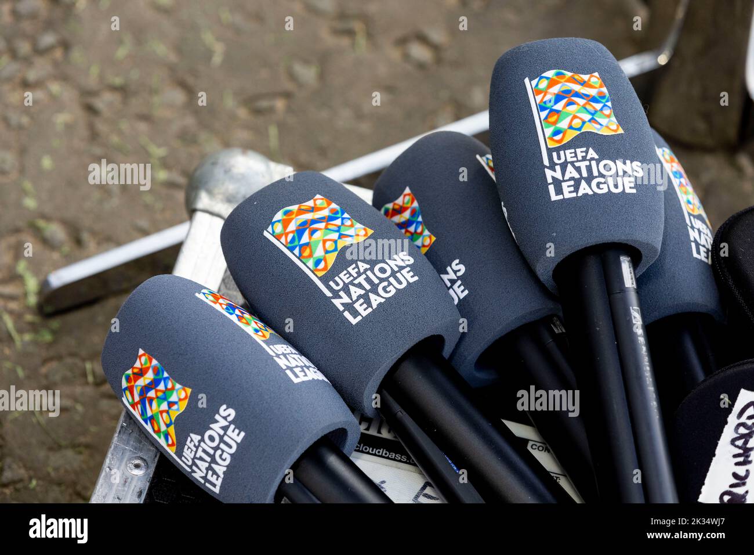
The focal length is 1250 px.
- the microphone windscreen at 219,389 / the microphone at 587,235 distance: 173 mm
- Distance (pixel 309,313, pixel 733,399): 189 mm
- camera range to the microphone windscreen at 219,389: 539 mm
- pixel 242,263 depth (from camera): 591 mm
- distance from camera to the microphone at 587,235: 548 mm
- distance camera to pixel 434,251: 602 mm
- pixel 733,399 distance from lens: 540 mm
